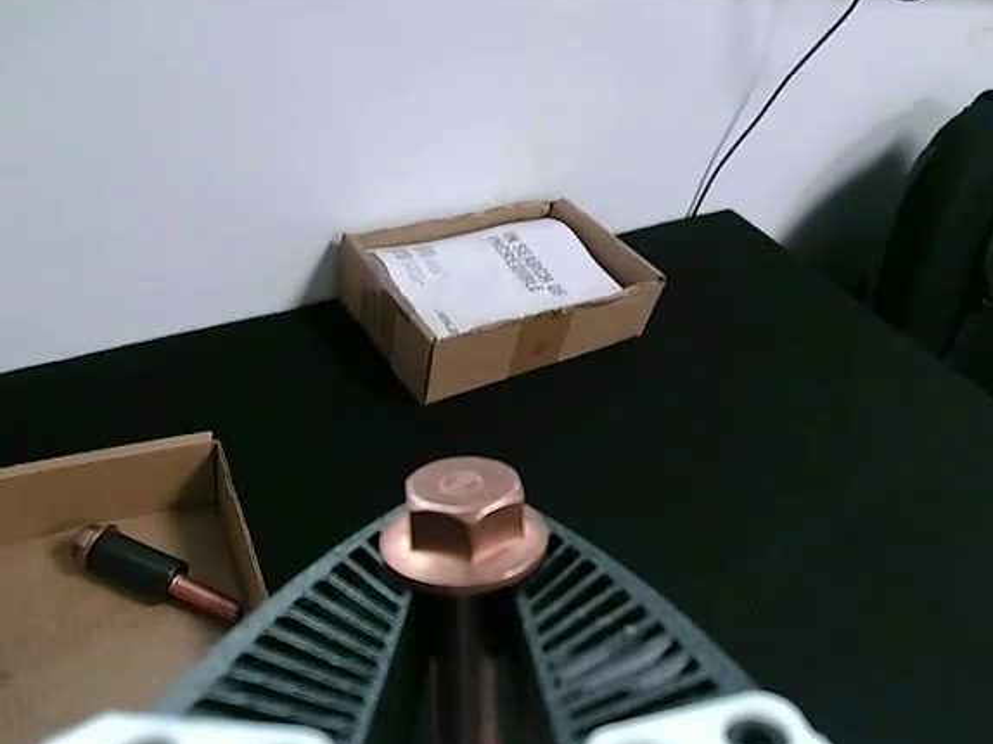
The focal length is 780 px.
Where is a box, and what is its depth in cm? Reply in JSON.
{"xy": [440, 369], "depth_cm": 42.7}
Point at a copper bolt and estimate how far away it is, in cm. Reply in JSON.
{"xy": [467, 538], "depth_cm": 10.1}
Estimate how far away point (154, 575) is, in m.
0.311
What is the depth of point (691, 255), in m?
0.667
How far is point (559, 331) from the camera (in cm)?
47.8
